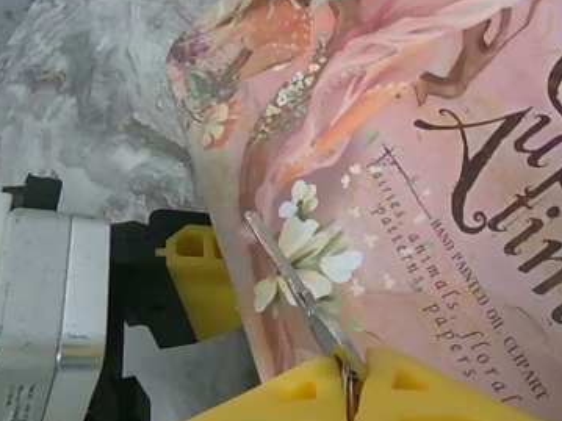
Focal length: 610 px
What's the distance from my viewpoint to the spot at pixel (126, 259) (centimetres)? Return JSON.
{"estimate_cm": 21.4}
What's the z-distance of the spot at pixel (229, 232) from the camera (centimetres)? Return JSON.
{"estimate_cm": 18.3}
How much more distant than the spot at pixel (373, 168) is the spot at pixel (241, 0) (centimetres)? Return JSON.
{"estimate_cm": 6.5}
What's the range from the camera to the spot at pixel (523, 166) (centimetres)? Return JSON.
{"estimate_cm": 13.1}
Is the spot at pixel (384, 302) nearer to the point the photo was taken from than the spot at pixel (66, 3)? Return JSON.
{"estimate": true}
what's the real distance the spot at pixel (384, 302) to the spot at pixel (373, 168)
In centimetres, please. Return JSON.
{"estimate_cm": 3.6}
